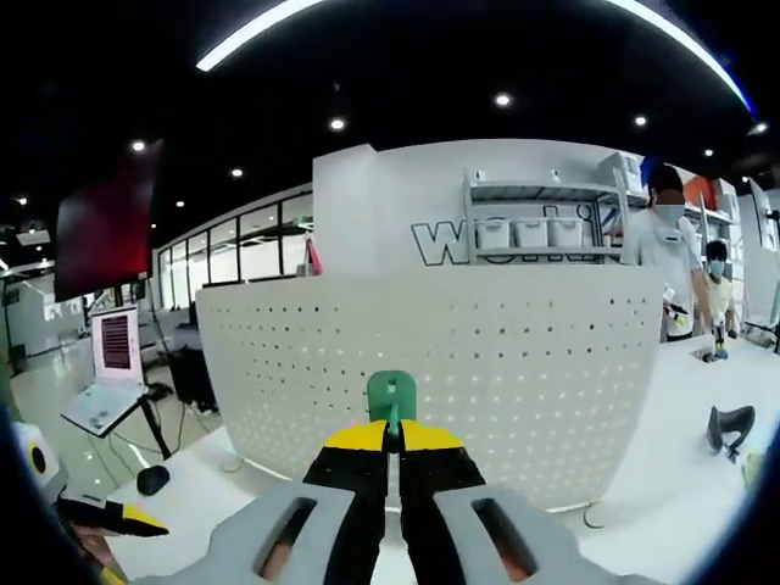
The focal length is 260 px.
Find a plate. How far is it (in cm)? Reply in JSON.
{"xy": [488, 354], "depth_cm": 24.7}
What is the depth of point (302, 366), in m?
0.316
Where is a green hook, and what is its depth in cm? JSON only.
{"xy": [391, 396], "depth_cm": 12.6}
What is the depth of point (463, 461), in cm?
7.1
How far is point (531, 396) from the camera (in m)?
0.239
